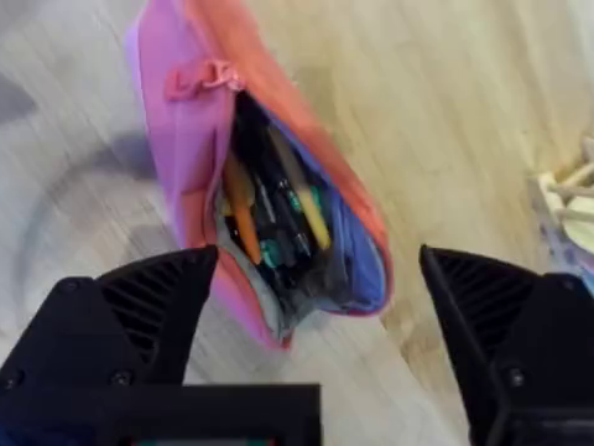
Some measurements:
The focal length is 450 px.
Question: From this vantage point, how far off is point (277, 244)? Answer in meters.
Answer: 0.307 m.

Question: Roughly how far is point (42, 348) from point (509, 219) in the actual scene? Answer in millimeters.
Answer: 371 mm.

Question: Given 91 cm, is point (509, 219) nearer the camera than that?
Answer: Yes.

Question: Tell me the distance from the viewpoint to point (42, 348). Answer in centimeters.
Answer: 12.1 cm.

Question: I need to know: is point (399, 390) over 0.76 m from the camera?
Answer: No.

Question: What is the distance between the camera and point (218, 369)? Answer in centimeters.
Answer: 33.9 cm.

